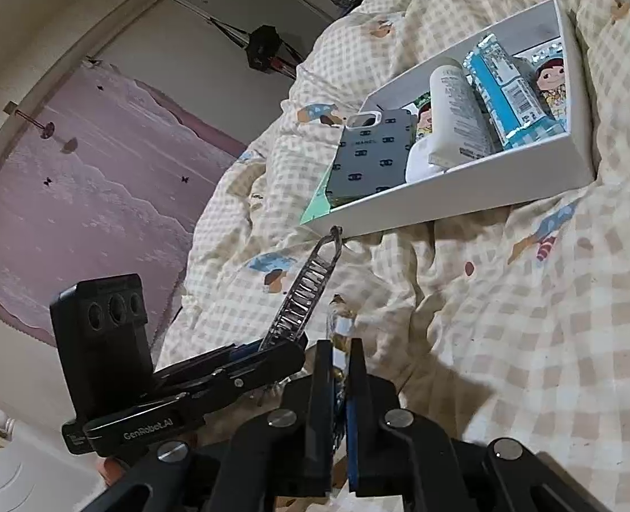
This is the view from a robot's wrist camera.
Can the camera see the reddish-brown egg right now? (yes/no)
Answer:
No.
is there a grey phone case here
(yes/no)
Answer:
Yes.
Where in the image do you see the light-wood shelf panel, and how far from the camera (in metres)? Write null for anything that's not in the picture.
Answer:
null
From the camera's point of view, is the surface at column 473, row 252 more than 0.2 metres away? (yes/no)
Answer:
Yes.
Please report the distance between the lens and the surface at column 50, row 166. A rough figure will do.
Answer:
1.33 metres.
